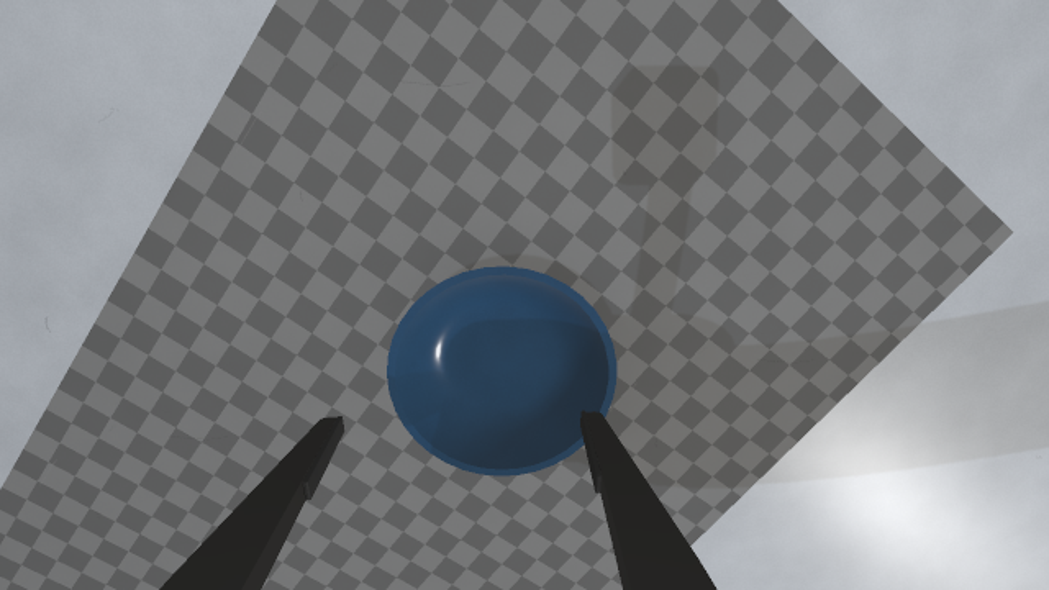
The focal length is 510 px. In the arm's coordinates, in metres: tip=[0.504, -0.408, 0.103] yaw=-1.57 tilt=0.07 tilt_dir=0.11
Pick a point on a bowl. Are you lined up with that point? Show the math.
Bowl: pixel (500, 371)
Spot straight below the gripper: (473, 358)
Offset right in the image ≈ 0.011 m
Offset up in the image ≈ -0.005 m
Image right, in the arm's axes = (cos(yaw), sin(yaw)) = (cos(-1.57), sin(-1.57)) = (0.001, -1.000)
Image up, in the arm's axes = (-sin(yaw), cos(yaw)) = (1.000, 0.001)
Move = offset right × image right + offset up × image up = 0.011 × (0.001, -1.000) + (-0.005) × (1.000, 0.001) = (-0.005, -0.011) m
Target = tip + move = (0.504, -0.408) + (-0.005, -0.011) = (0.499, -0.419) m
Length of the move = √((-0.005)² + (-0.011)²) = 0.012 m
Lined up (within 0.02 m)? 0.012 < 0.02, so yes
